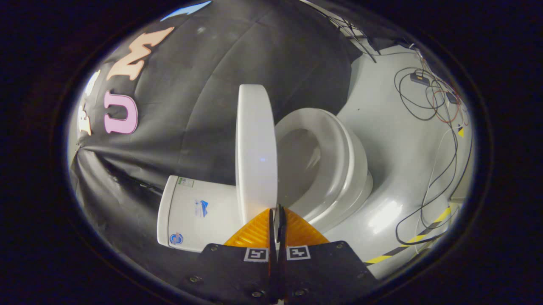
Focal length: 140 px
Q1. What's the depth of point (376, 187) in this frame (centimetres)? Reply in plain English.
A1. The camera is separated from point (376, 187) by 44.3 cm.

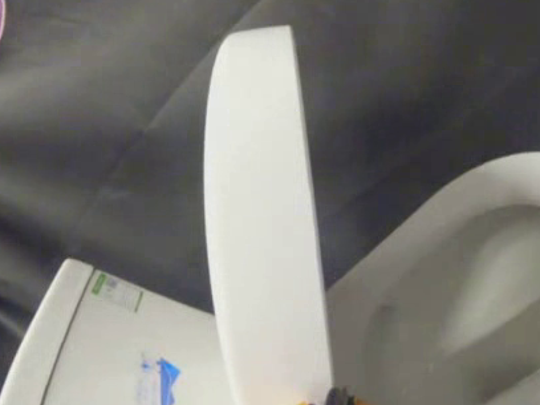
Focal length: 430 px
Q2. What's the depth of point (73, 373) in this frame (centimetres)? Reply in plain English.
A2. The camera is separated from point (73, 373) by 37.9 cm.

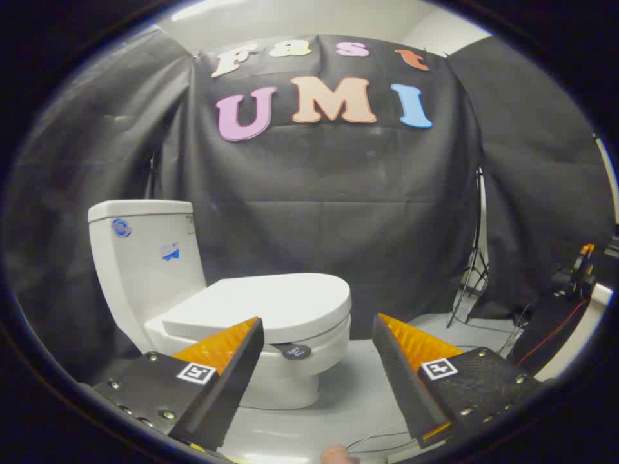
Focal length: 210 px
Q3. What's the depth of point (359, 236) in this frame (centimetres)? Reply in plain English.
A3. The camera is separated from point (359, 236) by 82.4 cm.

